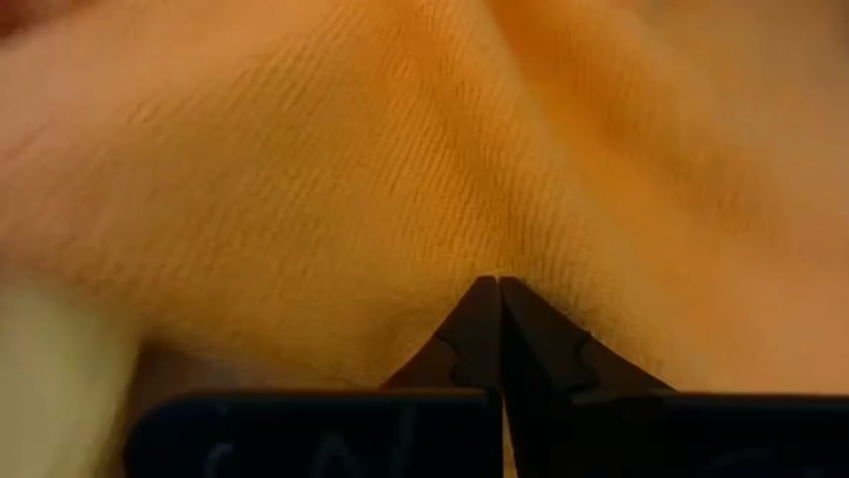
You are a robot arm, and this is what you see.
The side-to-side move that centers the gripper on the yellow towel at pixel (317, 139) is 4 cm to the left.
According to the wrist camera, the yellow towel sits relative to the claw's center line at 4 cm up.
